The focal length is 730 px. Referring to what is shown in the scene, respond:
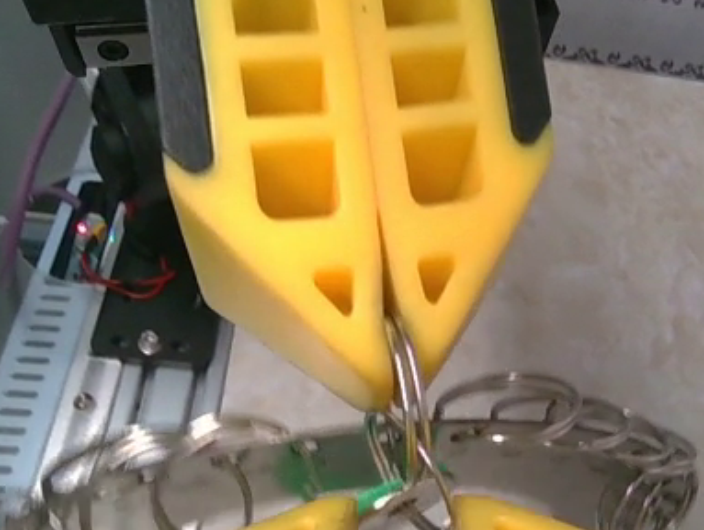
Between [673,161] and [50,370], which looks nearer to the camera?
[50,370]

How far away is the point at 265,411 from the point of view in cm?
42.9

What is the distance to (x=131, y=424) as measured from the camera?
419 mm

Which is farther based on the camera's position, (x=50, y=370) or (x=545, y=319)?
(x=545, y=319)

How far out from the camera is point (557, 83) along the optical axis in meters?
0.643

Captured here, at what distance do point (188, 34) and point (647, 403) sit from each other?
1.447 feet

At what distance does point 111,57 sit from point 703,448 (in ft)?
1.411

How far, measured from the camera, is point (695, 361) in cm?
48.1

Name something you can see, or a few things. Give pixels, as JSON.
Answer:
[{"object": "silvery key", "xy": [339, 457]}, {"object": "keyring", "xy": [407, 370]}, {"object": "bright green tag", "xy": [388, 497]}]

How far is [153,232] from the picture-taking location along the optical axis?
446 millimetres

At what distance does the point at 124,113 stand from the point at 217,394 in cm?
16.9

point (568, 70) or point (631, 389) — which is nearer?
point (631, 389)

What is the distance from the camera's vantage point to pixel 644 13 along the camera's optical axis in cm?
69.3

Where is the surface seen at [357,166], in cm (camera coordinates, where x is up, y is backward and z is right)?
(1.2, -9.1, 0.1)

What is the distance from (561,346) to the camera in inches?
18.79

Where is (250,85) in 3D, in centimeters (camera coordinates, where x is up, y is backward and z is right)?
(2.3, -9.3, -1.3)

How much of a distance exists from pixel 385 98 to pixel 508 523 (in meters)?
0.053

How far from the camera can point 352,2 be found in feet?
0.308
